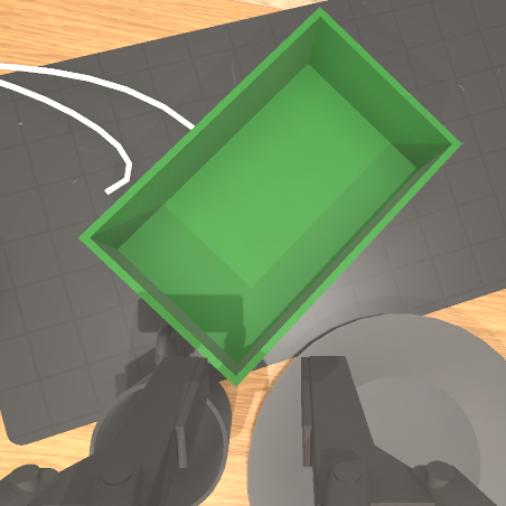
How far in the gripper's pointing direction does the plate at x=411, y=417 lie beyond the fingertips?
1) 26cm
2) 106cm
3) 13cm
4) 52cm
1
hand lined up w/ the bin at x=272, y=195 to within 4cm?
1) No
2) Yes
2
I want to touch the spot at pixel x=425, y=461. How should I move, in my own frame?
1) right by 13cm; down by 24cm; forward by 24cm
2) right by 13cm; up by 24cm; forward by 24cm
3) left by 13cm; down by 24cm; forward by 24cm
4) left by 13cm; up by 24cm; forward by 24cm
1
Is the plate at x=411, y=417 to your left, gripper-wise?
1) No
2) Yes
1
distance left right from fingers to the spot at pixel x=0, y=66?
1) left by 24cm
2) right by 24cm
1
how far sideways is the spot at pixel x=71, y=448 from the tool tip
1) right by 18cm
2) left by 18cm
2
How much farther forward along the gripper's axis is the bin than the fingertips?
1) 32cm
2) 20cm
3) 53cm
1
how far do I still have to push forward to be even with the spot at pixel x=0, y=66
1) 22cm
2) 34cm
2
